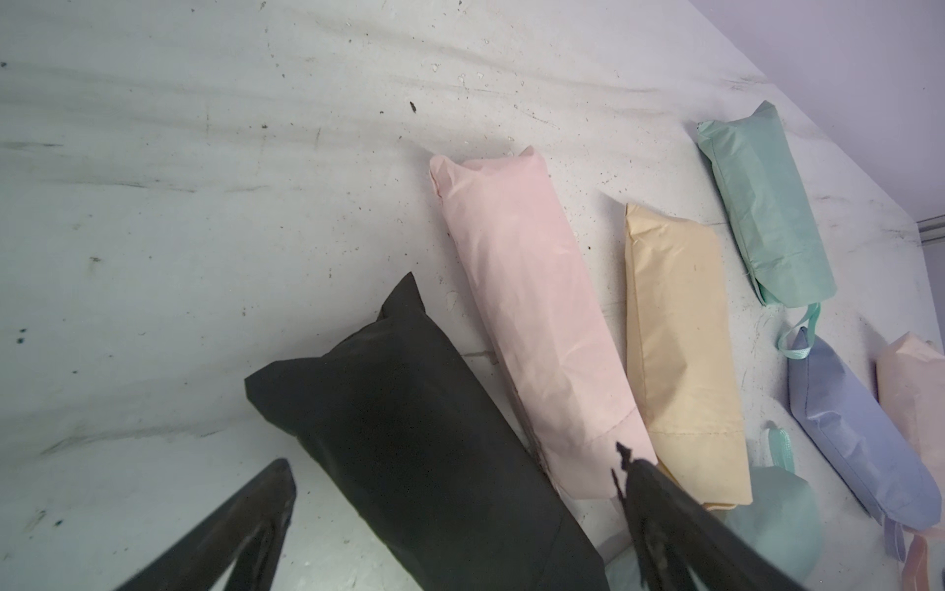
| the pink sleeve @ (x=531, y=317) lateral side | right |
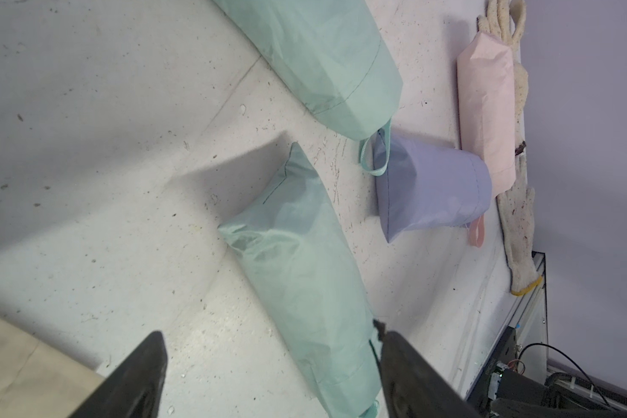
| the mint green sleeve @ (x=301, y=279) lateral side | right |
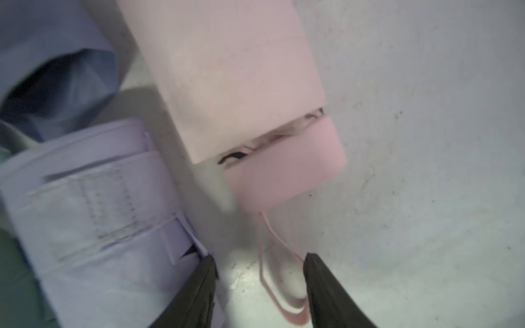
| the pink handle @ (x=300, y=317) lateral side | right |
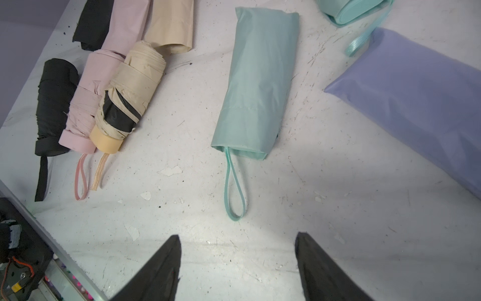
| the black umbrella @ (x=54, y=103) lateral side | left |
